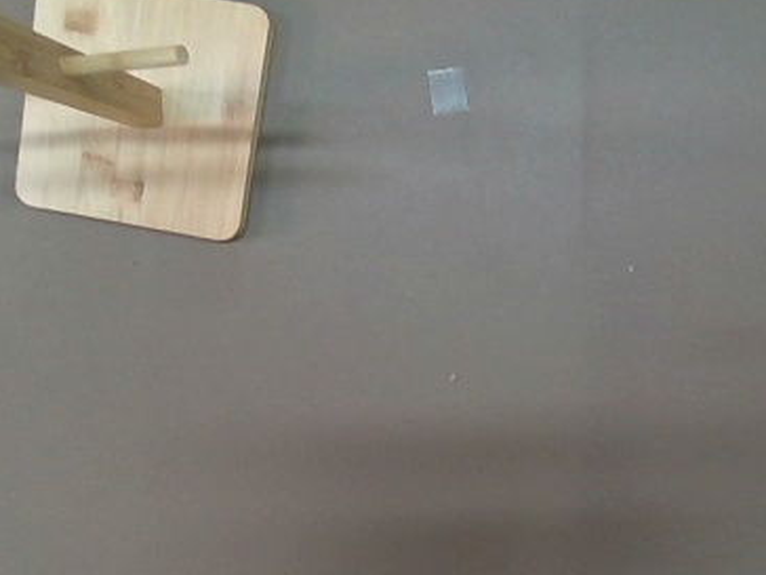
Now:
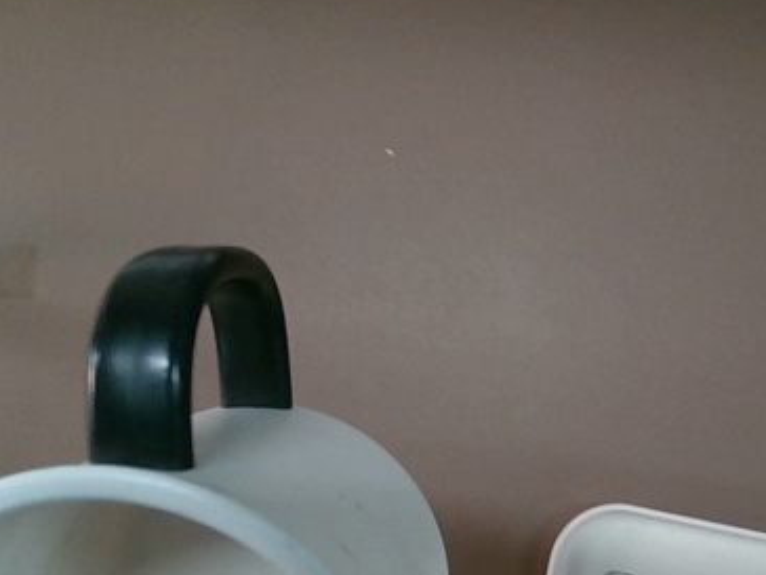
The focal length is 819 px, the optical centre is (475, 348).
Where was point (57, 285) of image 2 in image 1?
[485, 97]
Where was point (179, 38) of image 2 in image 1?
out of view
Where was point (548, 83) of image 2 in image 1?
out of view
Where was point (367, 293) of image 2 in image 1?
[739, 70]
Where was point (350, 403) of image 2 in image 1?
[736, 159]
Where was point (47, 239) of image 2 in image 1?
[469, 60]
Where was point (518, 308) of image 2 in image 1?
out of view
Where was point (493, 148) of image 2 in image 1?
out of view
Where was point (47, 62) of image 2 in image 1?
out of view
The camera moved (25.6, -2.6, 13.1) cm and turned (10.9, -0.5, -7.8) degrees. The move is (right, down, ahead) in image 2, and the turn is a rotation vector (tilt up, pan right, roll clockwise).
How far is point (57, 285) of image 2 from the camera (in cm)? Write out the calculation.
Same point in image 1: (485, 97)
Lens distortion: small
Without the rotation = (485, 97) rotated by (-10.9, 0.5, 7.8) degrees = (514, 263)
Shift in x = 514 - 57 = 457 px
Pixels from centre = 514 - 475 = 39 px
Depth = (focal length * move right - pixels from centre * move ahead) / shift = (819 * 25.6 - 39 * 13.1) / 457 = (20966.4 - 510.9) / 457 = 20455.5 / 457 = 44.8 cm
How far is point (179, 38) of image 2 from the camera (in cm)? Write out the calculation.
Same point in image 1: out of view, so can't triangulate
Depth by eye ≈ 45.1 cm
